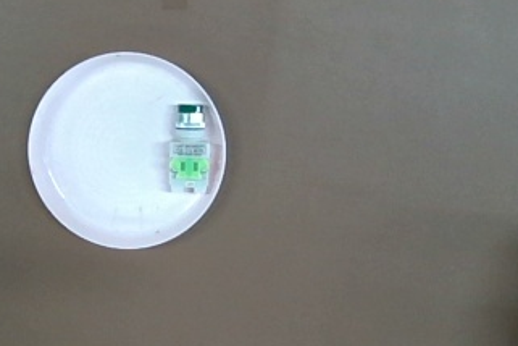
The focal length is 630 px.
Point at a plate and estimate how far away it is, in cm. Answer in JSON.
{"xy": [102, 164], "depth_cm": 60.2}
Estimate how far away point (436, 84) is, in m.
0.589
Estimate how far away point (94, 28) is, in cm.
58.1
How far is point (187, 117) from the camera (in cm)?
57.0
